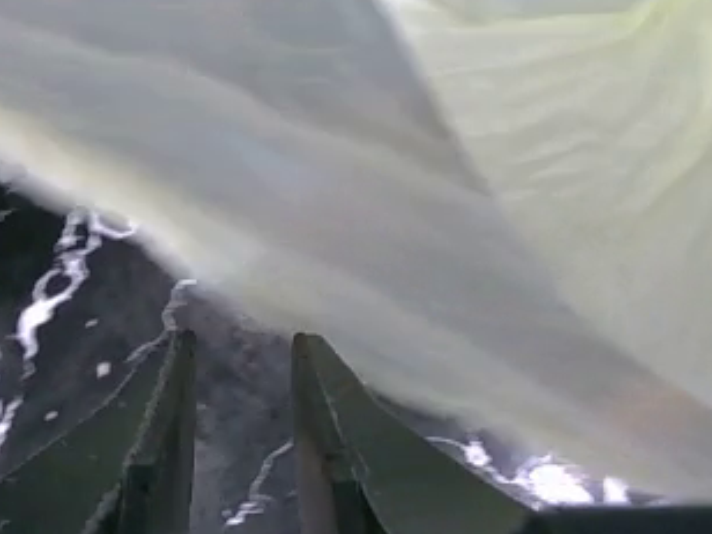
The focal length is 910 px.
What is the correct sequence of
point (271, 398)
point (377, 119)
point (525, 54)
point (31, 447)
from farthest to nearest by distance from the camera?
point (31, 447) → point (271, 398) → point (377, 119) → point (525, 54)

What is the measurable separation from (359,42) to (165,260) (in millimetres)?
87

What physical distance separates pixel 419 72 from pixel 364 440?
0.149m

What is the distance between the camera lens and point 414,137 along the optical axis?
23.4 centimetres

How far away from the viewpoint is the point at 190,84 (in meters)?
0.258

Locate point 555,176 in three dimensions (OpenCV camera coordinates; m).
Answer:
(0.046, -0.021, 0.218)

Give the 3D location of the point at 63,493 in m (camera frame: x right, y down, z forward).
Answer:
(-0.026, 0.020, 0.080)

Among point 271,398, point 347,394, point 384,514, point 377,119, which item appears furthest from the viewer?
point 271,398

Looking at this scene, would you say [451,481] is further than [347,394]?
No

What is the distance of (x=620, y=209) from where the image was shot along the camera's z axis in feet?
0.701

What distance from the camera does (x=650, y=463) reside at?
8.86 inches

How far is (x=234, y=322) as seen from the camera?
0.262 metres

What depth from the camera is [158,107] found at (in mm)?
264

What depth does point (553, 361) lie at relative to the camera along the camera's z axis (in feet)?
0.764

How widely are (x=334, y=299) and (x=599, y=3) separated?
10.1cm

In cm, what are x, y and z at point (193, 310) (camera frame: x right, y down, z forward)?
(-4.9, 1.3, 26.6)

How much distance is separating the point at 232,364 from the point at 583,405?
0.098 meters

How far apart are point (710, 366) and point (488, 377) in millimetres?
53

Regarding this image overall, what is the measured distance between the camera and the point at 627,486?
0.228m

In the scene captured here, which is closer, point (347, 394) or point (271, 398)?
point (347, 394)

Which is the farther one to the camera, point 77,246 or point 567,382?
point 77,246

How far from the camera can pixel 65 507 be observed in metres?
0.076

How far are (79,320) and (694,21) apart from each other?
0.194 m
